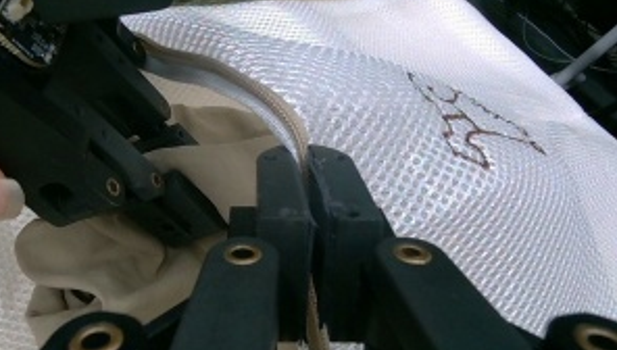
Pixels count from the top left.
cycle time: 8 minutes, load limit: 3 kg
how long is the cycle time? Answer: 8 minutes
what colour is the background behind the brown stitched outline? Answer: white
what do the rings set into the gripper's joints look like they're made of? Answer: they look like a brass-coloured metal.
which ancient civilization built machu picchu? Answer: machu picchu was built by the inca in the 15th century.
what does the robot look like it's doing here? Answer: it seems to be gripping the zipper edge of a bag, probably to open or close it.
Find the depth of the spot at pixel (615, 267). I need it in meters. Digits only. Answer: 0.334
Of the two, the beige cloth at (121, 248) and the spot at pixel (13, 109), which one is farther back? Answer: beige cloth at (121, 248)
